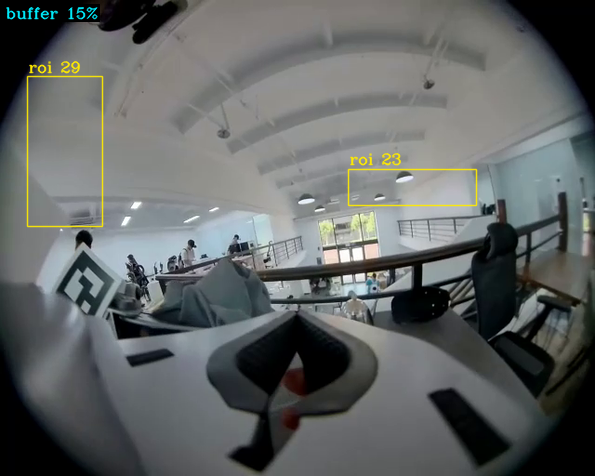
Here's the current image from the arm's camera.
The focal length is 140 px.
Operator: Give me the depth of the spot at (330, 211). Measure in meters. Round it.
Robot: about 6.8 metres
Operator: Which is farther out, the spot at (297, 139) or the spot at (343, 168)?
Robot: the spot at (343, 168)
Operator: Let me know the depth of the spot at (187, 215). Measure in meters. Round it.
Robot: about 5.4 metres
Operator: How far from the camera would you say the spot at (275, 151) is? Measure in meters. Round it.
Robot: about 3.7 metres
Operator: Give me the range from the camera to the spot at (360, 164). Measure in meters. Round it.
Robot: about 4.6 metres
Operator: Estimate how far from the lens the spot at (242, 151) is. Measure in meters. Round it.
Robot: about 3.3 metres
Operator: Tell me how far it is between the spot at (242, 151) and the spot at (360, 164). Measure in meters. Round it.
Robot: about 4.1 metres
